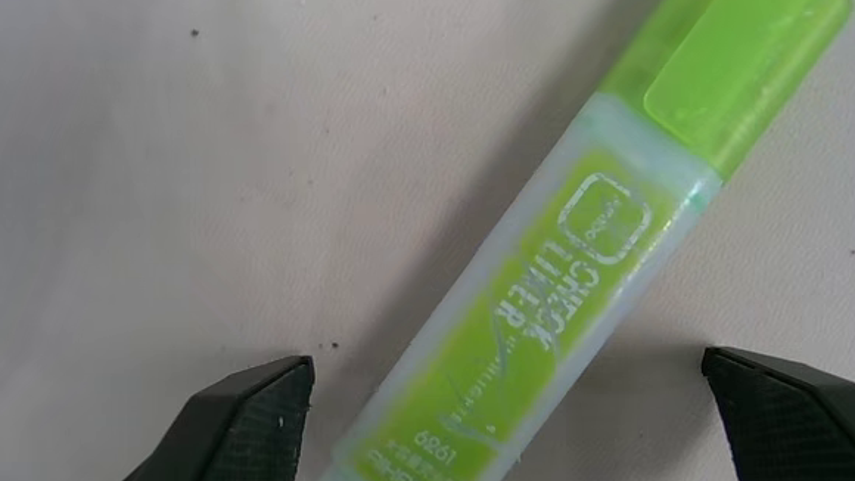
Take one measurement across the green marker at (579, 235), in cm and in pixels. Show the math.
Physical size ≈ 2.2 cm
Opposite edges: (522, 192), (644, 284)
Size in the image = √((644 - 522)² + (284 - 192)²) = 153 px
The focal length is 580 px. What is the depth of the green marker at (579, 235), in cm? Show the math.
Depth = focal length · physical size / size in the image = 580 · 2.2 / 153 = 8.3 cm
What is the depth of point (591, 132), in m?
0.080
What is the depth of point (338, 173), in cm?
10.0
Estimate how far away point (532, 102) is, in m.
0.097
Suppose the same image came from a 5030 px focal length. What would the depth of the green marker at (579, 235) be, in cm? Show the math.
Depth = focal length · physical size / size in the image = 5030 · 2.2 / 153 = 72.3 cm
